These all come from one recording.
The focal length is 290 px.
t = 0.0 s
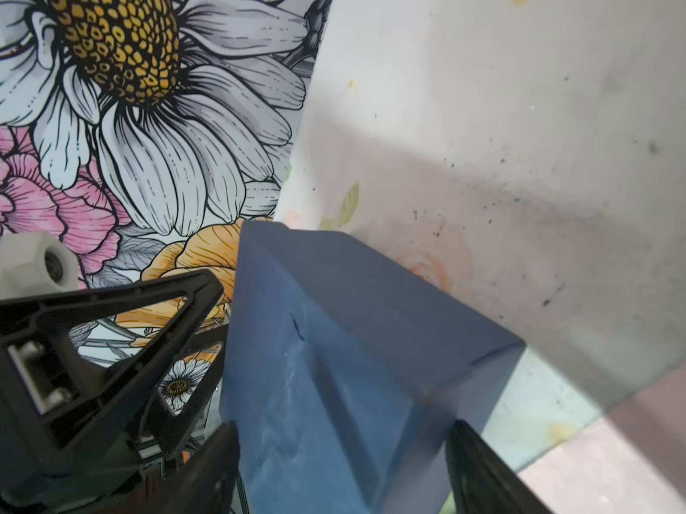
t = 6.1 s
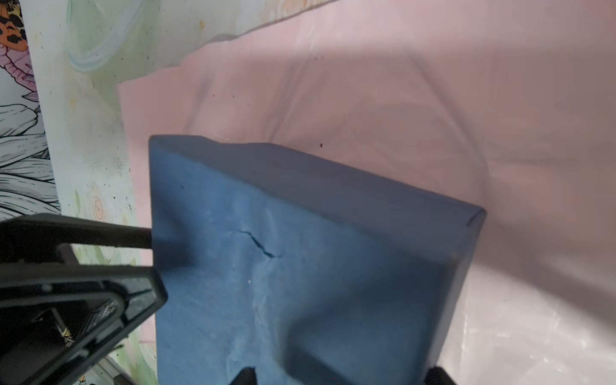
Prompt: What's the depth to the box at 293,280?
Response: Approximately 0.093 m.

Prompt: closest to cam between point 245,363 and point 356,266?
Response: Point 356,266.

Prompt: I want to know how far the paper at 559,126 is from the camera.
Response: Approximately 0.097 m.

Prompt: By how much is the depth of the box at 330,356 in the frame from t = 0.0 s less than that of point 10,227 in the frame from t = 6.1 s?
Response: 0.057 m.

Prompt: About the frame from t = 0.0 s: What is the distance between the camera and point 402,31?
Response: Approximately 0.171 m.

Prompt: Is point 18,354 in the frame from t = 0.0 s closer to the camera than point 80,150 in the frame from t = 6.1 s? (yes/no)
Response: Yes.

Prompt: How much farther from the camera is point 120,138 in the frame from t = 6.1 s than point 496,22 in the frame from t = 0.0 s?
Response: 0.212 m.

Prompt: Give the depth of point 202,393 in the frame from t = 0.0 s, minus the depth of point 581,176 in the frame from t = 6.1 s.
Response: 0.086 m.

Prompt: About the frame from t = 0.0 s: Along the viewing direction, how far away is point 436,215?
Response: Approximately 0.151 m.

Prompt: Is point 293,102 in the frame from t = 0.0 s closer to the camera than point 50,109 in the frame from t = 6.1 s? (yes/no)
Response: Yes.

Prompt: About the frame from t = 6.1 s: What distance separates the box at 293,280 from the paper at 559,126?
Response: Approximately 0.109 m.

